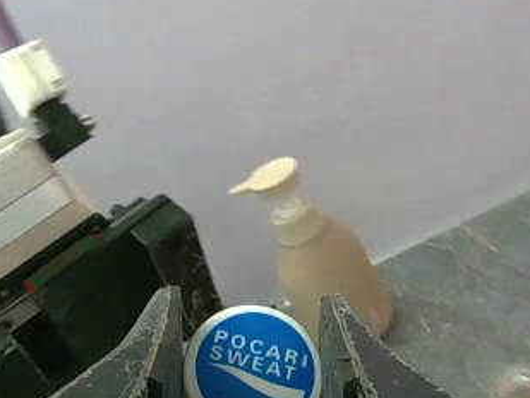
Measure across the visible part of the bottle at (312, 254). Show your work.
Real size ≈ 8.0 cm
Edges: (278, 273), (354, 233)
Apparent size = sqrt((354 - 278)^2 + (273 - 233)^2) = 86 px
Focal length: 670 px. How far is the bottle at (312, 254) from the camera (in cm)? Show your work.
Distance = focal length * real size / apparent size = 670 * 8.0 / 86 = 62.3 cm
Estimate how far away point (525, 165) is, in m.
0.82
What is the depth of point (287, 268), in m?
0.62
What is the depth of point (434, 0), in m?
0.71
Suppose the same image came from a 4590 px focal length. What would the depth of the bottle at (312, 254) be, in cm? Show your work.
Distance = focal length * real size / apparent size = 4590 * 8.0 / 86 = 427.0 cm
